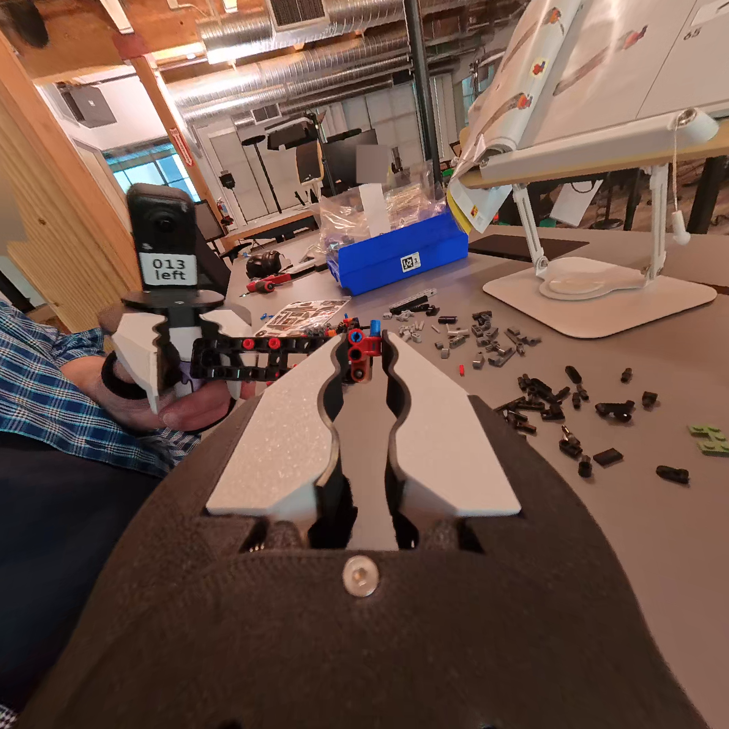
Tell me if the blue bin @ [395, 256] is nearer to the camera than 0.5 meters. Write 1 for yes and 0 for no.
0

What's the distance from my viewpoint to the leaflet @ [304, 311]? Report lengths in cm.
64.6 centimeters

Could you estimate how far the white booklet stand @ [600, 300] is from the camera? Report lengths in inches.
14.9 inches

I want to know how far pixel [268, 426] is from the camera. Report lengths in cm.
8.2 centimeters

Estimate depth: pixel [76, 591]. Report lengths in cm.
19.7 centimeters

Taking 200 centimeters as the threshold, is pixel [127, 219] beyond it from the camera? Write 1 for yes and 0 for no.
1

